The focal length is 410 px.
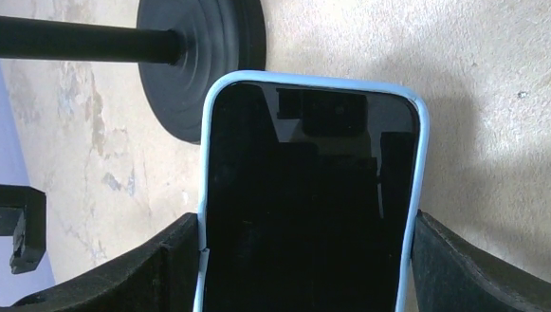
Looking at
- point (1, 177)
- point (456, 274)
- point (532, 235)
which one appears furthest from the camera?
point (1, 177)

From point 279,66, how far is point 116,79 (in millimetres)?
192

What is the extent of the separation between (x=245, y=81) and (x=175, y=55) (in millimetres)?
116

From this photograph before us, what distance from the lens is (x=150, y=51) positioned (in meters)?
0.229

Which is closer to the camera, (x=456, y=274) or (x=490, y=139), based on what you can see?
(x=456, y=274)

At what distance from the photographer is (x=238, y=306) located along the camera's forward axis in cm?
14.1

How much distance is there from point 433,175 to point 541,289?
0.271 feet

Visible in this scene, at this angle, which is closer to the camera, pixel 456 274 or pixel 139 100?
pixel 456 274

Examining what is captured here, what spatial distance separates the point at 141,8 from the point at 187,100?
0.070 meters

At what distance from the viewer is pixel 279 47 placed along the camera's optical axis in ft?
0.680

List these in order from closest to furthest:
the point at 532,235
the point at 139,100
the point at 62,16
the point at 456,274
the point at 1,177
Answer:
the point at 456,274 → the point at 532,235 → the point at 139,100 → the point at 62,16 → the point at 1,177

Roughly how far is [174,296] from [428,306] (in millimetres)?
73

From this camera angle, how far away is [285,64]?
8.07 inches

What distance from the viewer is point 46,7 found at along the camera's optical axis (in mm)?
442

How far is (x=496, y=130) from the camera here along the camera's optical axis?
0.135m

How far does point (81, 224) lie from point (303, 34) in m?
0.380

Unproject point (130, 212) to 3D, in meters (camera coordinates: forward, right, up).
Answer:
(0.368, -0.125, -0.050)

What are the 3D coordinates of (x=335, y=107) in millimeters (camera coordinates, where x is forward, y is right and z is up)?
(135, 20, 16)

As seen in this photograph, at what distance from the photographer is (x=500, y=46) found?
13.2cm

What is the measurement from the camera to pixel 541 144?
12.5 centimetres

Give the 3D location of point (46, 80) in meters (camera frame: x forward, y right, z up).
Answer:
(0.478, -0.249, 0.082)

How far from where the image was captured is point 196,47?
0.752 feet

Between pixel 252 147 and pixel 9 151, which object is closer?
pixel 252 147
